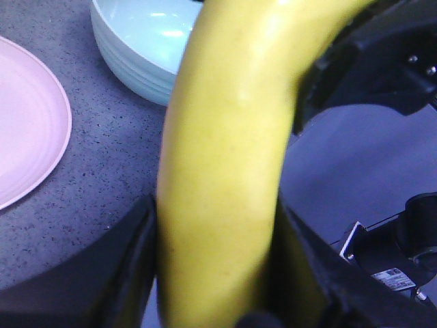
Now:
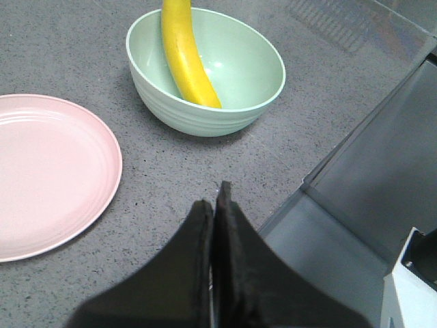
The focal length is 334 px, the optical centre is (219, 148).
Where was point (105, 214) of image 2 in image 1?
[44, 183]
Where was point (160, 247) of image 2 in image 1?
[108, 226]
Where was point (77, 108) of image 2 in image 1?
[19, 51]
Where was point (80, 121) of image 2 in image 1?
[21, 67]
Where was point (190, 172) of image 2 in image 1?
[151, 145]
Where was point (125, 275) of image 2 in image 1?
[64, 257]
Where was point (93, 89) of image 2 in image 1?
[41, 32]
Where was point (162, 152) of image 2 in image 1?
[120, 117]
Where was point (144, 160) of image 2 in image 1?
[97, 125]
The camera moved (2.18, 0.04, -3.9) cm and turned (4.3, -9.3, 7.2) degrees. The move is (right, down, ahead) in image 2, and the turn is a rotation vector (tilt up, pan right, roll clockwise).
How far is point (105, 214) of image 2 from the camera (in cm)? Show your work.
In image 1: (44, 183)
Lens distortion: small
Corrected for the turn = (44, 183) rotated by (-4.3, 9.3, -7.2) degrees = (113, 223)
Disparity in y = 223 − 214 = 9 px, too small to triangulate
Depth ≈ 35.2 cm
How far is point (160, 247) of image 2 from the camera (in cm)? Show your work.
In image 1: (108, 226)
Lens distortion: small
Corrected for the turn = (108, 226) rotated by (-4.3, 9.3, -7.2) degrees = (176, 259)
Disparity in x = 176 − 160 = 16 px
Pixels from centre = 176 − 219 = -43 px
Depth = (focal length × move right − pixels from centre × move ahead) ÷ disparity = (334 × 2.18 − (-43) × (-3.9)) ÷ 16 = (728.12 − 167.7) ÷ 16 = 560.42 ÷ 16 = 35.0 cm
